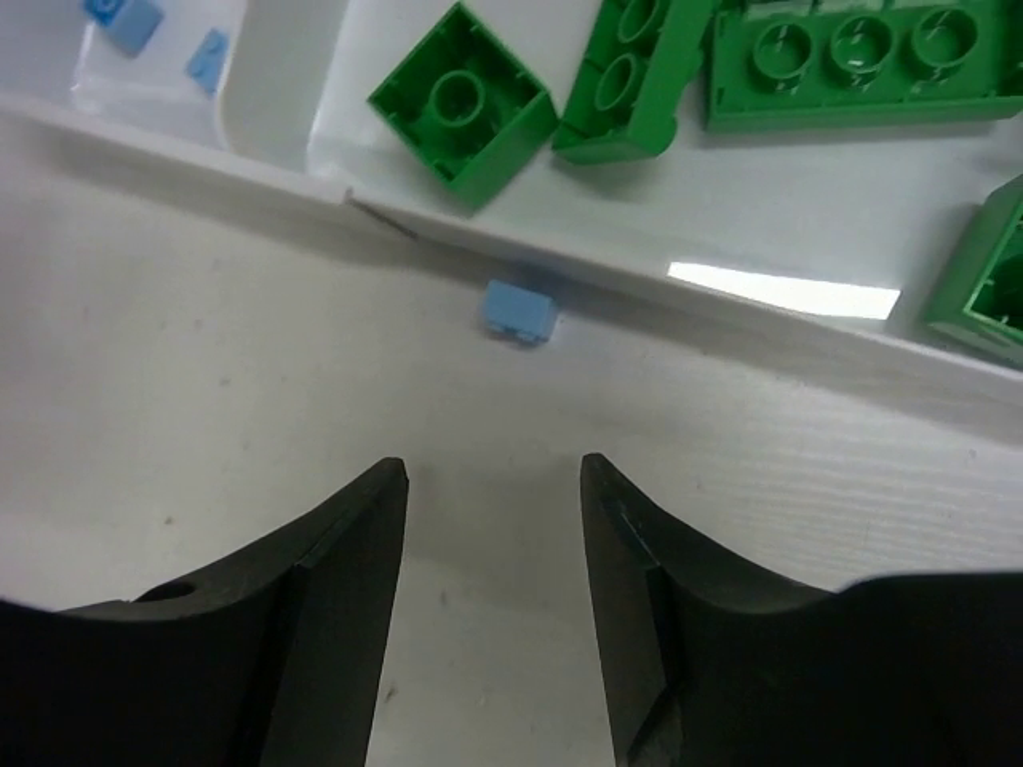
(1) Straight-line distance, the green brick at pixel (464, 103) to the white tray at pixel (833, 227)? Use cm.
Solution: about 9.3 cm
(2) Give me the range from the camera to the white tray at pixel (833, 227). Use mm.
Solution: about 148 mm
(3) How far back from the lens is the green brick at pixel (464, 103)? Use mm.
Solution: about 151 mm
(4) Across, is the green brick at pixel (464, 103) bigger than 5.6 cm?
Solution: no
